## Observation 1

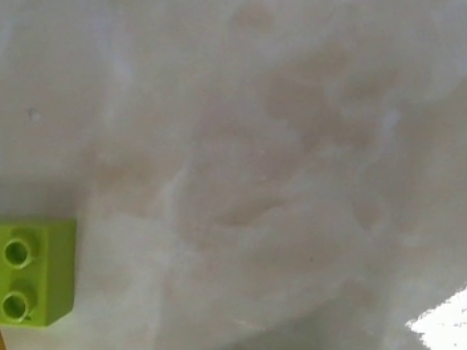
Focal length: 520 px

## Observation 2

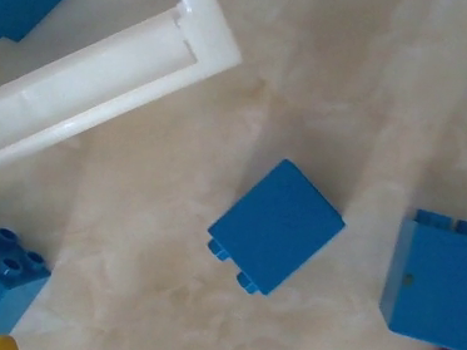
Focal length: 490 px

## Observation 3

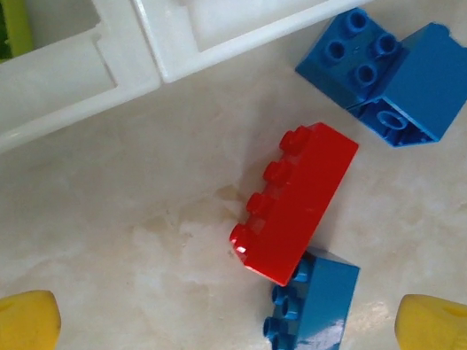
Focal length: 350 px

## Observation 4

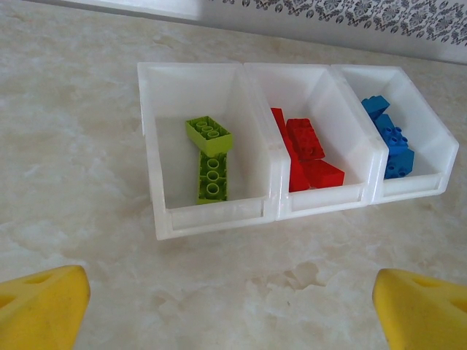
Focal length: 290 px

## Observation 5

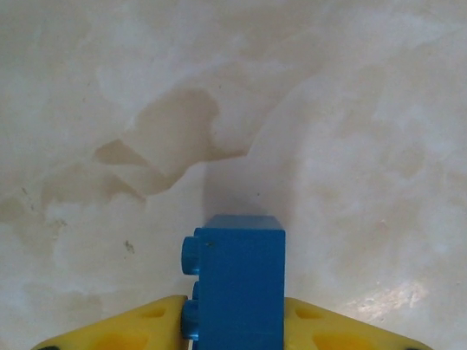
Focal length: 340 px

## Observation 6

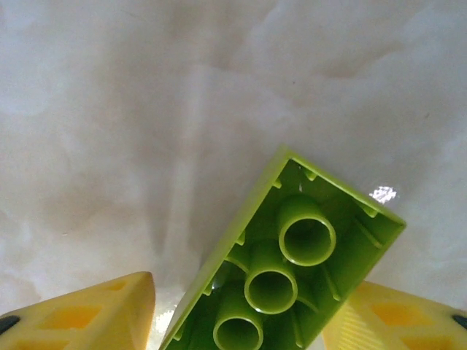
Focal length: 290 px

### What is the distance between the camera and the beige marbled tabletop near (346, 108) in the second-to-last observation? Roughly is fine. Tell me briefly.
Maybe 11 cm.

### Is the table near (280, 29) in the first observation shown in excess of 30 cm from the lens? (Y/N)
N

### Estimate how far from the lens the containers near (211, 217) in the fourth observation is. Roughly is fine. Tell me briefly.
Maybe 27 cm.

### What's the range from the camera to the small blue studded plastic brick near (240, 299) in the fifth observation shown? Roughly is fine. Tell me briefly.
Roughly 7 cm from the viewpoint.

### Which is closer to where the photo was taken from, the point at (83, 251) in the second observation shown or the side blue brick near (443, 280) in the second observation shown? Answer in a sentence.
That would be the side blue brick near (443, 280) in the second observation shown.

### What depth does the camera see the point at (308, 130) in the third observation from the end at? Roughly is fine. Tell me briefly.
Around 38 cm.

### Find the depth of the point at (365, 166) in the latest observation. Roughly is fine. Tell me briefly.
Maybe 8 cm.

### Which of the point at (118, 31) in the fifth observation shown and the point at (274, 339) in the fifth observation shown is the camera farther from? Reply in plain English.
The point at (118, 31) in the fifth observation shown, by depth.

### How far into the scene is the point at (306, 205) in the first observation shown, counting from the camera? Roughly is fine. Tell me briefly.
17 cm from the camera.

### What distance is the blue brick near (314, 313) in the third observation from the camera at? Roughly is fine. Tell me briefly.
Around 14 cm.

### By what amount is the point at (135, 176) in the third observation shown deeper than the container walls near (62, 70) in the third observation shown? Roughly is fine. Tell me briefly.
Approximately 4 cm.

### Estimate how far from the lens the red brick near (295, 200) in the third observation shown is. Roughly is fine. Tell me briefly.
Somewhere near 14 cm.

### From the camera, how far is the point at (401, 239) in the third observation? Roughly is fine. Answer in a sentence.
I'd say 18 cm.

